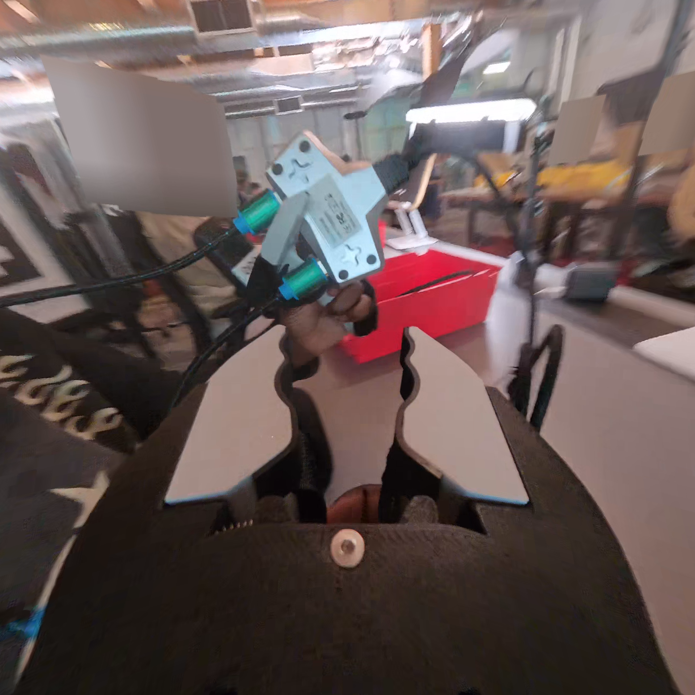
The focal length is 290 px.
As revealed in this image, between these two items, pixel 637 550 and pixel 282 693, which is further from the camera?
pixel 637 550

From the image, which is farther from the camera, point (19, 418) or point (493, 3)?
point (493, 3)

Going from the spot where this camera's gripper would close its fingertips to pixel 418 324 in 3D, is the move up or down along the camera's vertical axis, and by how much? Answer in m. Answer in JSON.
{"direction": "up", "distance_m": 0.030}

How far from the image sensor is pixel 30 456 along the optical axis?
0.209 meters

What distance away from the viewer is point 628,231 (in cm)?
127.0

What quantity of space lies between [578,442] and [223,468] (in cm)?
36.3

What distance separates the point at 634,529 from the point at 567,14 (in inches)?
253.35

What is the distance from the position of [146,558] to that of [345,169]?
208mm

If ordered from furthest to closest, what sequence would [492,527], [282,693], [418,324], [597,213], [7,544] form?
[597,213] → [418,324] → [7,544] → [492,527] → [282,693]

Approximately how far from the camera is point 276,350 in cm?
10.7

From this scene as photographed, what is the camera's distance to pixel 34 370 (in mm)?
262

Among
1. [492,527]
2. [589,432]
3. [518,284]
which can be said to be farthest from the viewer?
[518,284]

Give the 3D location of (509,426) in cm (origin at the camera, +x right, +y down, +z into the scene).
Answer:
(4.4, 2.1, 7.9)

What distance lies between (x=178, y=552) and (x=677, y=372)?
0.547m

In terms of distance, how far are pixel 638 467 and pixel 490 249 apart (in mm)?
3051

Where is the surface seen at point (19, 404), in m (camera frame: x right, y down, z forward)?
(-0.259, 0.045, 0.230)

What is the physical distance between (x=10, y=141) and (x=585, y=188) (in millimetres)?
2537

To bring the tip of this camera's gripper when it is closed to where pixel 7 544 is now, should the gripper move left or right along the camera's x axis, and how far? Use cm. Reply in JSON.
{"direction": "left", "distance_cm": 20.0}

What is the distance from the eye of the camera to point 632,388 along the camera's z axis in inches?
13.93

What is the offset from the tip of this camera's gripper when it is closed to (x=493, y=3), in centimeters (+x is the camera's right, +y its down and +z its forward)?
(189.4, -446.5, 364.6)

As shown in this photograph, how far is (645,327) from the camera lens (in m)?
0.460

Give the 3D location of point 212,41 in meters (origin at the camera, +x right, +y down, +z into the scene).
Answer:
(-1.592, -3.608, 3.442)

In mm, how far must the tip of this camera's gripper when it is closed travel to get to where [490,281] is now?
432

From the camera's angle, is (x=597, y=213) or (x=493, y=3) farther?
(x=493, y=3)

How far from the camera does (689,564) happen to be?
207mm

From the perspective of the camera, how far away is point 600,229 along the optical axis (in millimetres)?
2403

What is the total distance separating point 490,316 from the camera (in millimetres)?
564
